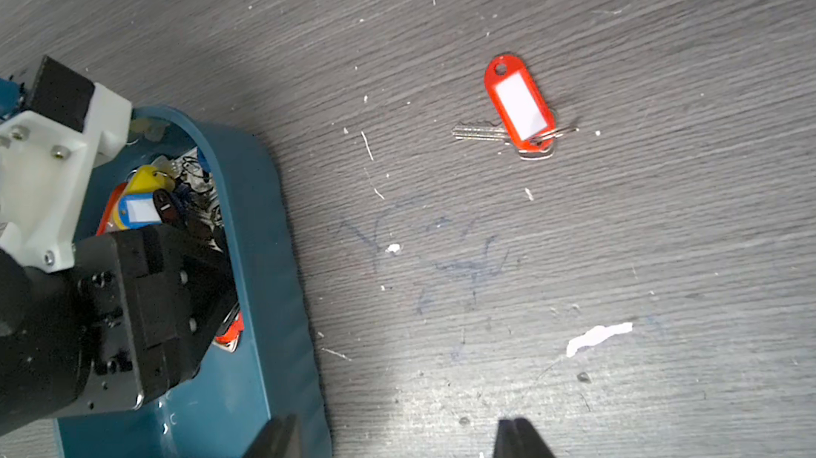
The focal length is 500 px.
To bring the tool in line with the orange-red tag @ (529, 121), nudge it right.
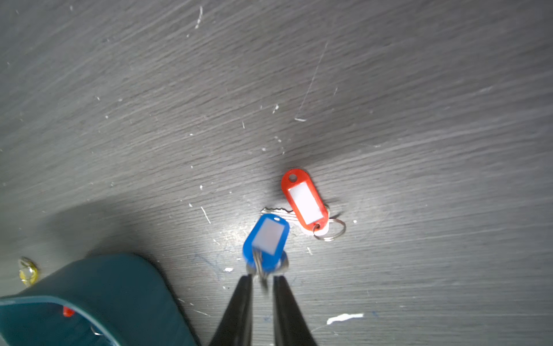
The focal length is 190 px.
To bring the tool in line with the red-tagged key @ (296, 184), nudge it right.
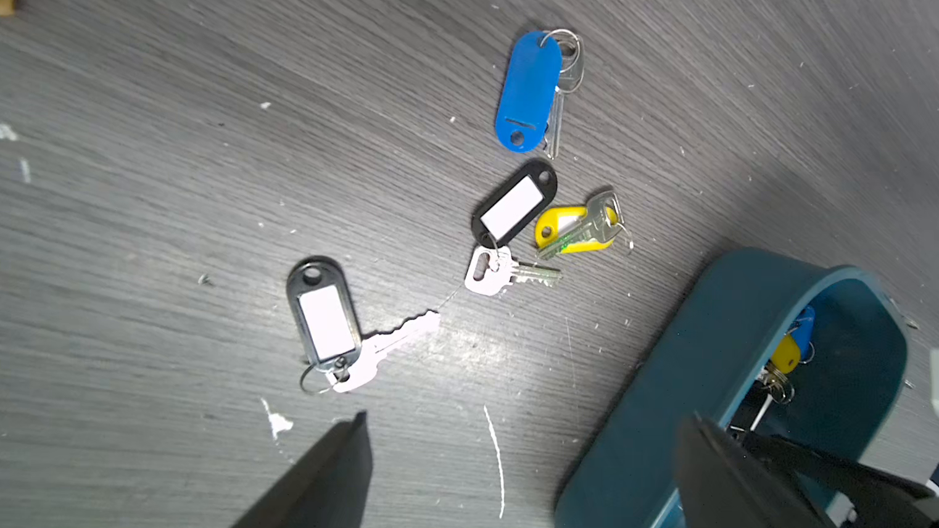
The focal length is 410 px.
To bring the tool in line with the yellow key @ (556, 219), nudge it right.
